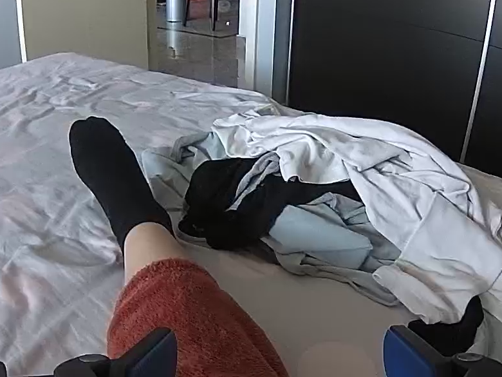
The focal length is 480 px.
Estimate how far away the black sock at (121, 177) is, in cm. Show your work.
True size ≈ 6.6 cm
Edge pixels: (93, 194), (140, 167)
Size in the image = √((140 - 93)² + (194 - 167)²) = 54 px
Distance = focal length · true size / size in the image = 480 · 6.6 / 54 = 58.7 cm
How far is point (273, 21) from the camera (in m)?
1.96
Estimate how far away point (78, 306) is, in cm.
47.6
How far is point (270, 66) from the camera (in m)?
2.09
